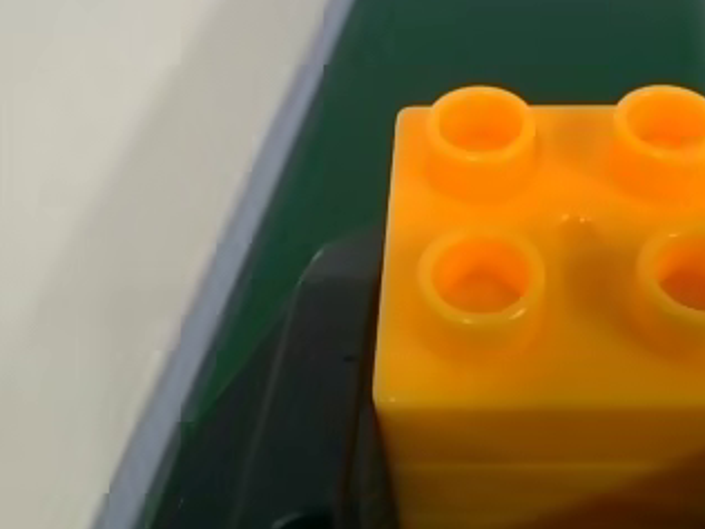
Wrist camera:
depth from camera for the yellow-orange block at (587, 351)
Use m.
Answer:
0.064 metres
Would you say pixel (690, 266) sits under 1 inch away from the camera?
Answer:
No
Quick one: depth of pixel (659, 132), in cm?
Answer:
7.5 centimetres
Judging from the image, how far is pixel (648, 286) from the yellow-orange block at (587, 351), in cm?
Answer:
0.6 centimetres
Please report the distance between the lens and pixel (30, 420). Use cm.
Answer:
24.9 centimetres
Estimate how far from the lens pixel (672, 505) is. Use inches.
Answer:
2.8 inches
